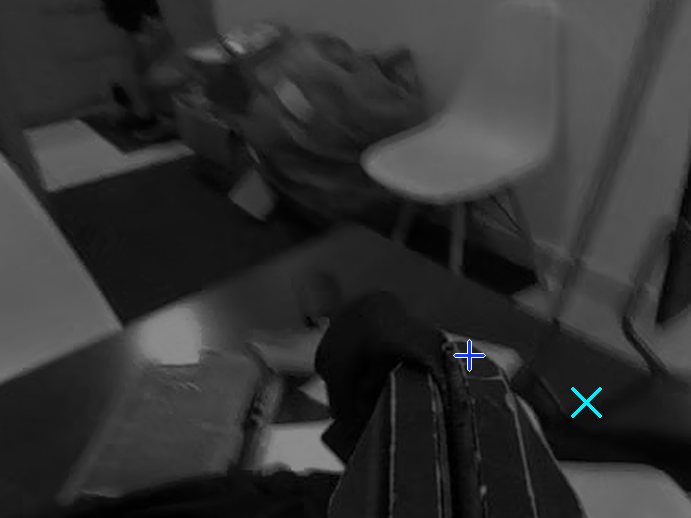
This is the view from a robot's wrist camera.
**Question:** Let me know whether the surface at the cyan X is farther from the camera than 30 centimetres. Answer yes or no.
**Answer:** Yes.

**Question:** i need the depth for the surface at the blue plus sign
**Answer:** 9.9 centimetres.

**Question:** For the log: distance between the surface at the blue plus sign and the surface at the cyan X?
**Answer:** 42.8 centimetres.

